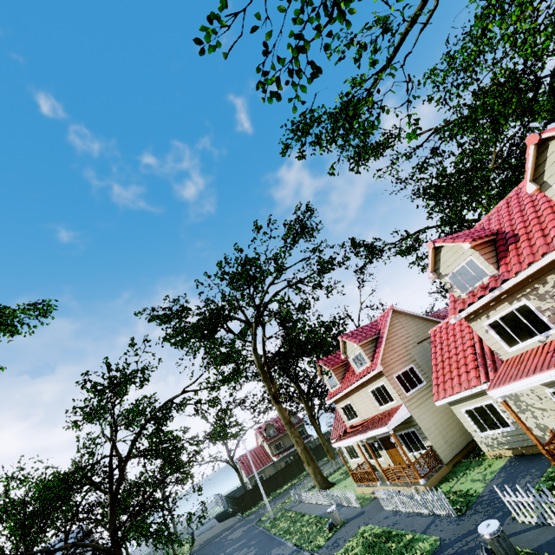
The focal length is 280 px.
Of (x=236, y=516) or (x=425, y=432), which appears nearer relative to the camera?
(x=425, y=432)

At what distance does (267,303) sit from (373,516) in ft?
85.9

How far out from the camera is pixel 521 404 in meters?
12.2

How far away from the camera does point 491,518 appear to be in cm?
1016

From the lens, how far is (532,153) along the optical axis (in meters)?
9.05

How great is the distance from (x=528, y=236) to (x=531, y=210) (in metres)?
1.34

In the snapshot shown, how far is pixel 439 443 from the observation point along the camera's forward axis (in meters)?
16.1

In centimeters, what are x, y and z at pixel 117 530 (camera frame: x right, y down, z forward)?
(-784, 1238, 1359)

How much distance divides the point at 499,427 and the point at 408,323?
852cm

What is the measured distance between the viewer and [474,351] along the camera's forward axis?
559 inches

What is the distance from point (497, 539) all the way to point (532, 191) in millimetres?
10683

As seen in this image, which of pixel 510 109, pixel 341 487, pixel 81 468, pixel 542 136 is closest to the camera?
pixel 542 136

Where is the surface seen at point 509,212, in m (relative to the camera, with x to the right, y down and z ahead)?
(10.40, -2.94, 12.45)

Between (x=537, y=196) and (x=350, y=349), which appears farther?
(x=350, y=349)

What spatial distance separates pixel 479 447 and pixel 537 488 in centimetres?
682

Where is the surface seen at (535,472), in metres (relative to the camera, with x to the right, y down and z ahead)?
(10.26, 7.74, 11.04)

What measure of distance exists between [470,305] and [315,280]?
24095 millimetres

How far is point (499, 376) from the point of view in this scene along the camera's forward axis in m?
10.7

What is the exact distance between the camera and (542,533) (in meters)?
8.30

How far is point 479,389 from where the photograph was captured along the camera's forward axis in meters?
13.2

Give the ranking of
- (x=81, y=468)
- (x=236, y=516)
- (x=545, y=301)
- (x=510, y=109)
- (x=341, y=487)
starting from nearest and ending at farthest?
(x=545, y=301) < (x=81, y=468) < (x=510, y=109) < (x=341, y=487) < (x=236, y=516)

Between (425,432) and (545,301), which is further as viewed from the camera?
(425,432)

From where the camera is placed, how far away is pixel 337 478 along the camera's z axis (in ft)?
91.7
